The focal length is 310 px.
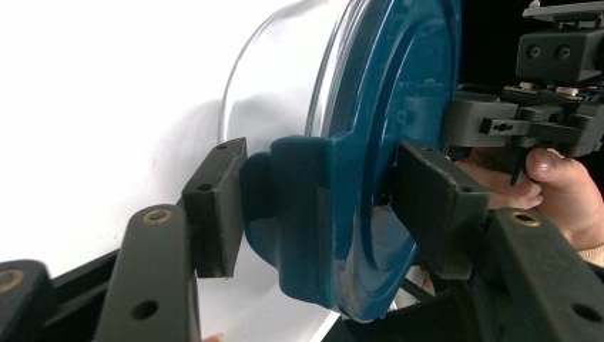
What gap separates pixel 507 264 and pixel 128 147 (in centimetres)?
13.7

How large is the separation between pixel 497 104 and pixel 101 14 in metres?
0.20

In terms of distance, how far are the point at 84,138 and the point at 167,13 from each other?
0.08m

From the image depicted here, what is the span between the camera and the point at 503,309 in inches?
2.52

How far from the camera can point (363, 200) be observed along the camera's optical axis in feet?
0.34

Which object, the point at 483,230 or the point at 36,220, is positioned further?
the point at 36,220

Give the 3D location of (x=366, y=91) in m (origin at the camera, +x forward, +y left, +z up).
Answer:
(0.090, -0.019, 0.023)

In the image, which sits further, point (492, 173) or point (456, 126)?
point (492, 173)

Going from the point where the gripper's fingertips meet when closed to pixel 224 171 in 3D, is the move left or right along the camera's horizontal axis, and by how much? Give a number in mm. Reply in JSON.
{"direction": "left", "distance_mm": 27}

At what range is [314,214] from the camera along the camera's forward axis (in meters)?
0.09

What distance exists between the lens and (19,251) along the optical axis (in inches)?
3.85

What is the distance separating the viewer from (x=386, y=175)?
0.11 metres

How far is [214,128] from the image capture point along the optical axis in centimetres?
16.6

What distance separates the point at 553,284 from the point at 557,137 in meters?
0.15

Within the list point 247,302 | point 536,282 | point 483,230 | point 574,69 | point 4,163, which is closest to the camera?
point 536,282

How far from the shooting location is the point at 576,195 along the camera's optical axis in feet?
0.71

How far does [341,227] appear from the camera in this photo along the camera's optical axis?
0.09 meters

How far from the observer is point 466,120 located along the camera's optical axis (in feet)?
0.52

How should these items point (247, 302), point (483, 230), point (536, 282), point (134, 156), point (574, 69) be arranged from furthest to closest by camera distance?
1. point (574, 69)
2. point (247, 302)
3. point (134, 156)
4. point (483, 230)
5. point (536, 282)

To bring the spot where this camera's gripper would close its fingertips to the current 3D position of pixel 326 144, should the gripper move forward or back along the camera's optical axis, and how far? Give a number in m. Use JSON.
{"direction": "back", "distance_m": 0.026}

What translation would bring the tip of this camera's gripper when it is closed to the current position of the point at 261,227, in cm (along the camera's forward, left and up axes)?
(0.1, 1.9, -2.4)

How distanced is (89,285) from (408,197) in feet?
0.30

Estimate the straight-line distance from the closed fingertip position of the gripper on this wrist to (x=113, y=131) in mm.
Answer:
86

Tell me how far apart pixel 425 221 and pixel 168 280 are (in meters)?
0.07

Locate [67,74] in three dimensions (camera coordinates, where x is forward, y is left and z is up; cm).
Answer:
(11.9, 9.1, 3.8)

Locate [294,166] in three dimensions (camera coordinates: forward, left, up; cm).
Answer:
(8.8, 0.2, 0.2)

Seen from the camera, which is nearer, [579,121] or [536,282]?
[536,282]
